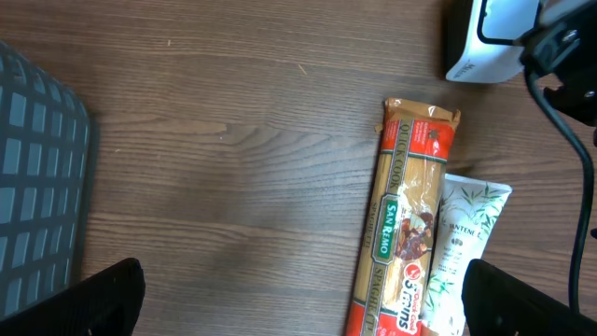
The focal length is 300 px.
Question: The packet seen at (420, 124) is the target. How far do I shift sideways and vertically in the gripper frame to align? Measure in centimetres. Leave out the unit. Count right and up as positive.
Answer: +14.4, -3.9

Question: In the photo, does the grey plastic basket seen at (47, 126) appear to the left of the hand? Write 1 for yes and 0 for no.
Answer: 1

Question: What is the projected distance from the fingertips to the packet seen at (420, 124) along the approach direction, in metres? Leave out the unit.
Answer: 0.278

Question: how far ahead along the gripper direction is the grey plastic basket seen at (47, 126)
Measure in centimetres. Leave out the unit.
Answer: 18.9

